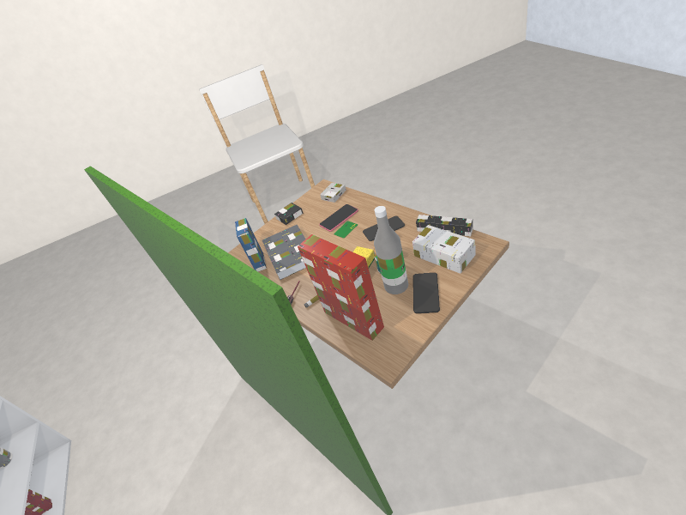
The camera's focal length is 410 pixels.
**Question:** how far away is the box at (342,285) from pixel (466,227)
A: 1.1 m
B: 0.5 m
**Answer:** B

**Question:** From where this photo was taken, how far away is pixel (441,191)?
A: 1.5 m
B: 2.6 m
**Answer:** B

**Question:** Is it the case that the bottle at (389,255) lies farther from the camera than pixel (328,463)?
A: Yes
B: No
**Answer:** B

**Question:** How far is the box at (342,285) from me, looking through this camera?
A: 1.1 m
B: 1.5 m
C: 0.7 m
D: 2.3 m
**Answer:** A

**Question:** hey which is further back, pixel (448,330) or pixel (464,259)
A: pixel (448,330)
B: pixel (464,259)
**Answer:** A

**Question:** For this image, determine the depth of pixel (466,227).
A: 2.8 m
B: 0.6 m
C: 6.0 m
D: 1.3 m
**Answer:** D

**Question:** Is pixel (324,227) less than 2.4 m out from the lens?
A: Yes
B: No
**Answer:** A

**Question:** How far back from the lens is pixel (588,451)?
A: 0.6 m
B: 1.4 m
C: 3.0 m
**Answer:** B

